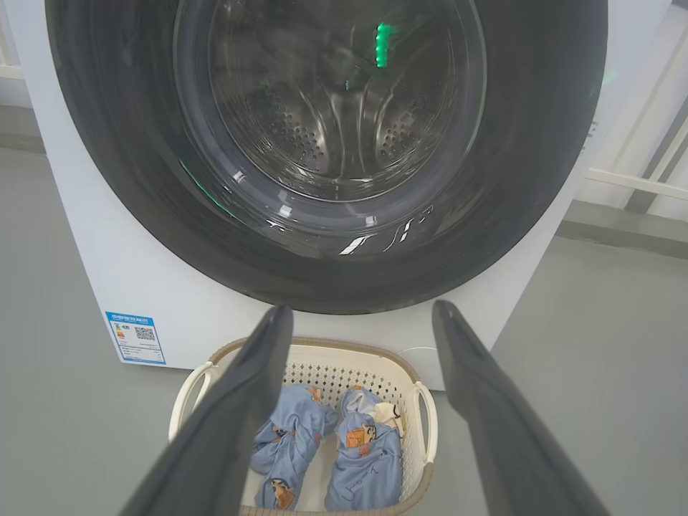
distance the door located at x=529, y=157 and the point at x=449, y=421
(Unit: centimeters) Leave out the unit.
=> 44.6
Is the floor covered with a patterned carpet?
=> No, it's plain grey.
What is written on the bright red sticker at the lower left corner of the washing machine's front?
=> The sticker there is blue and white, not bright red.
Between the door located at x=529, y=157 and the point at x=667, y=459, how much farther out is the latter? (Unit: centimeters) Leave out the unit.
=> 22.7
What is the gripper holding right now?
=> The gripper isn't holding anything; its jaws are open.
